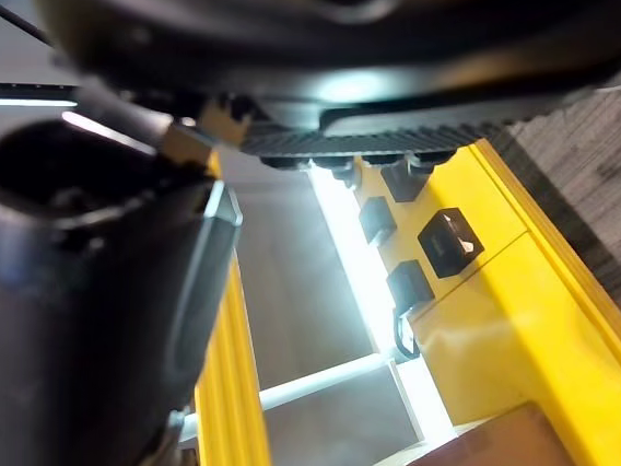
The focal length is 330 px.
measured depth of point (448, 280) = 74.6 centimeters
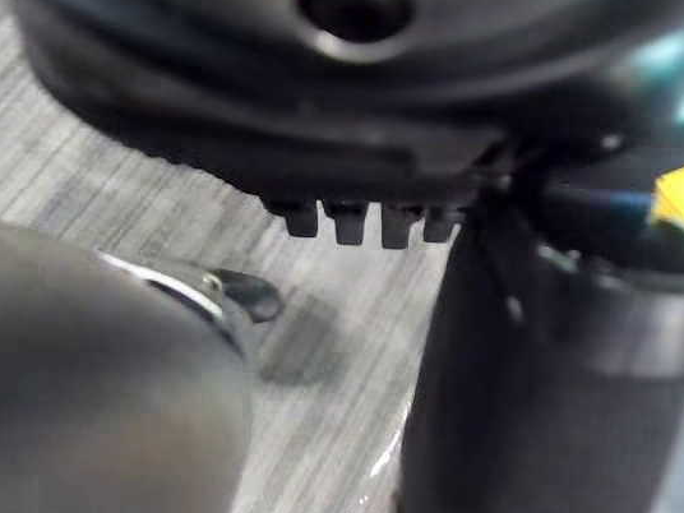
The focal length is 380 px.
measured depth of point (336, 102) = 4.4 centimeters
